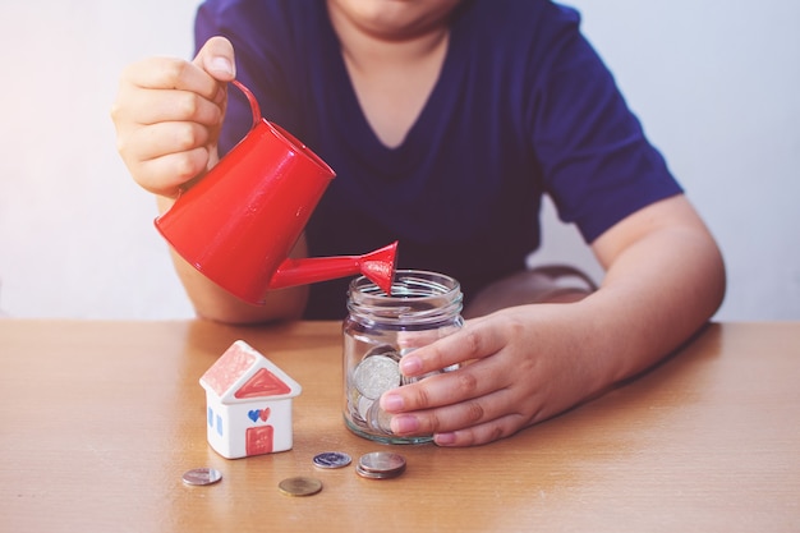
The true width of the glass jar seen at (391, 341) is 0.062 metres.
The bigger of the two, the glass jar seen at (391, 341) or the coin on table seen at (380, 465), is the glass jar.
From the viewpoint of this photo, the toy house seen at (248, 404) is 0.695 metres away.
